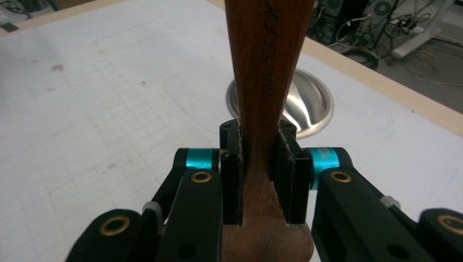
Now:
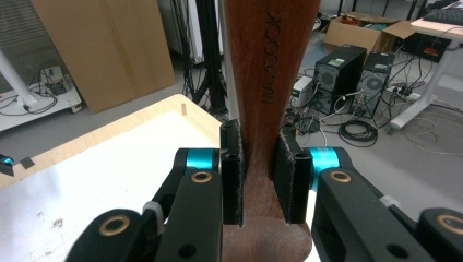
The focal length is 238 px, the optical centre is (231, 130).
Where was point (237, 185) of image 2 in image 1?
on the gripper
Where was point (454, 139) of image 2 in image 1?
[451, 70]
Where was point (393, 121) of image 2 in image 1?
[395, 51]
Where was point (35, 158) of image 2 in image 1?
[18, 22]
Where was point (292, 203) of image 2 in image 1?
on the gripper
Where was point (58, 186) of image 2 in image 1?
[52, 41]
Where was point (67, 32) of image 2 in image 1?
out of view
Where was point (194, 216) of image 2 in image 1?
on the gripper
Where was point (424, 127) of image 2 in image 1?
[423, 59]
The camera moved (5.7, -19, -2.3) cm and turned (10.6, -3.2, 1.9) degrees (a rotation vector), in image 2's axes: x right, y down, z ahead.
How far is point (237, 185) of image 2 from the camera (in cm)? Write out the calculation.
Match in image 1: it moves with the camera, so can't triangulate
Depth by eye ≈ 7.8 cm
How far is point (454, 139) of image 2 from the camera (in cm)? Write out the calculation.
Match in image 1: (451, 70)
Lens distortion: small
Corrected for the turn = (451, 70) rotated by (-10.6, 3.2, -1.9) degrees = (468, 106)
Parallax in y = 106 - 139 = -33 px
Pixels from centre = 106 - 130 = -24 px
Depth = (focal length × move down - pixels from centre × move ahead) / parallax = (238 × (-19) - (-24) × (-2.3)) / (-33) = (-4522 - 55.2) / (-33) = -4577.2 / (-33) = 138.7 cm
